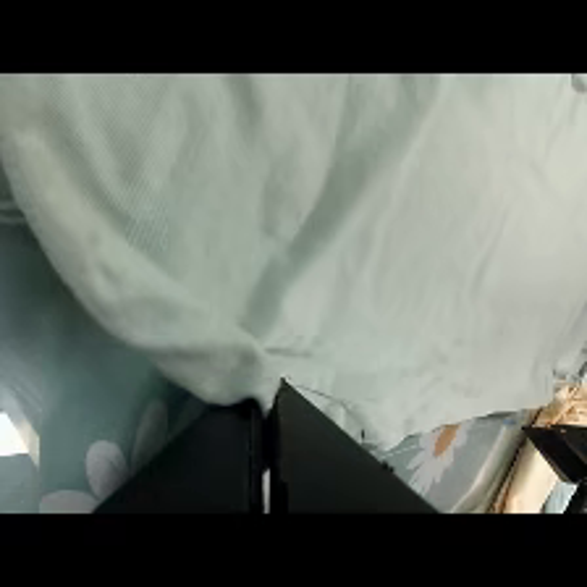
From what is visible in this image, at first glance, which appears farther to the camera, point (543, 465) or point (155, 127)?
point (543, 465)

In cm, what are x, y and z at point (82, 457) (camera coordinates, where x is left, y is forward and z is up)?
(6.0, 19.7, -4.8)

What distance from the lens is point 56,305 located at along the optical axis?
167 mm

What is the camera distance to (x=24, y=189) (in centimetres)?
14.3

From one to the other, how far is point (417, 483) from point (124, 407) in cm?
34.2

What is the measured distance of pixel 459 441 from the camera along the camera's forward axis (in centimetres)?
52.4

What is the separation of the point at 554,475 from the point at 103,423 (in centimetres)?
73.1

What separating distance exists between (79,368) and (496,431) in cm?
51.1

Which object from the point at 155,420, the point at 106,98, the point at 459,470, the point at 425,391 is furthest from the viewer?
the point at 459,470

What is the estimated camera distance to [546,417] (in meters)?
0.710

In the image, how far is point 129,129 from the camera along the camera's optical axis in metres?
0.162

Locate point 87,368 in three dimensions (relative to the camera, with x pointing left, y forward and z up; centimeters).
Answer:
(5.4, 18.4, -1.9)

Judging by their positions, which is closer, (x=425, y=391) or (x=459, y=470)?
(x=425, y=391)

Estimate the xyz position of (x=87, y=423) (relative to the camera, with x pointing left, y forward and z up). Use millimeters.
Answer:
(57, 193, -37)

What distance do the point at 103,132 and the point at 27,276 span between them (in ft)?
0.134

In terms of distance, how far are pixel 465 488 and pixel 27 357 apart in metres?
0.530

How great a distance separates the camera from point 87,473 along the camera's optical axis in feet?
0.661

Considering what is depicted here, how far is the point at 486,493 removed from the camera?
0.692 m

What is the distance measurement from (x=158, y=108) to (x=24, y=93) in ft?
0.123

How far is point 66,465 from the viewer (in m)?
0.194

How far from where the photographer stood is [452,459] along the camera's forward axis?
52.9cm

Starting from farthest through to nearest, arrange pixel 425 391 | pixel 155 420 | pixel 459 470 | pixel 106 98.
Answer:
pixel 459 470 > pixel 425 391 > pixel 155 420 > pixel 106 98

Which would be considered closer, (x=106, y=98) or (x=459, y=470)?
(x=106, y=98)
